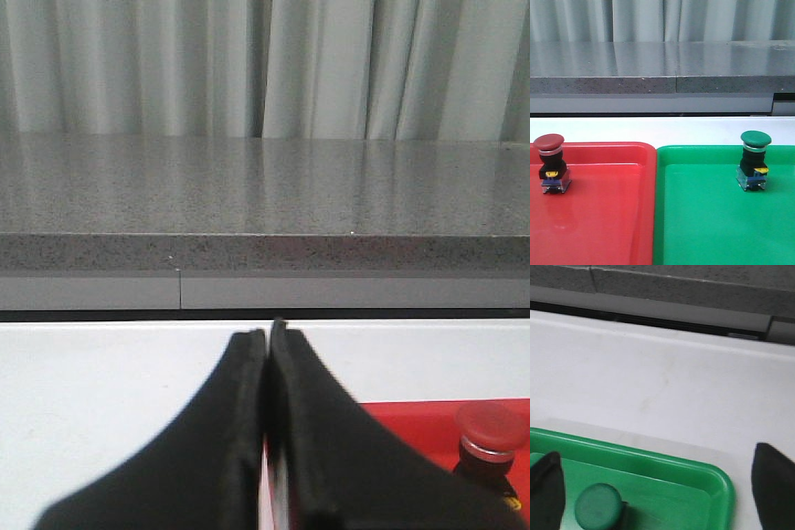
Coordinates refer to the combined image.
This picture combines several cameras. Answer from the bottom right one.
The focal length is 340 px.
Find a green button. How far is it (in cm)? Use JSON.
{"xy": [598, 509], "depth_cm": 27.4}
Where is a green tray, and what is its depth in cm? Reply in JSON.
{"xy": [711, 472], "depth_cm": 33.6}
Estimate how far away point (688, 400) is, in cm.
41.2
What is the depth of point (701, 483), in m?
0.348
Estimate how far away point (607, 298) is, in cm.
46.5
